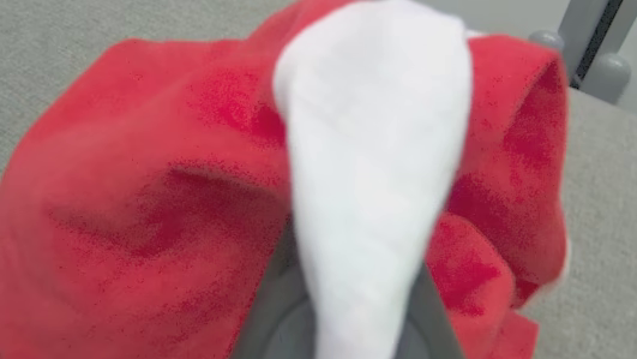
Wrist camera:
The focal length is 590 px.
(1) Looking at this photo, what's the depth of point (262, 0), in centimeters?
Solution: Somewhere near 38.2 centimeters.
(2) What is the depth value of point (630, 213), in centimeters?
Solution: Roughly 26.5 centimeters from the viewpoint.
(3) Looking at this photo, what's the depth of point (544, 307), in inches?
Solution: Its depth is about 8.8 inches.
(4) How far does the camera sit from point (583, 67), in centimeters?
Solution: Around 61.0 centimeters.
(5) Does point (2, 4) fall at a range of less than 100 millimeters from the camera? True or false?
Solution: false
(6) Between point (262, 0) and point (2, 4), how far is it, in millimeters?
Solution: Around 152 millimeters.
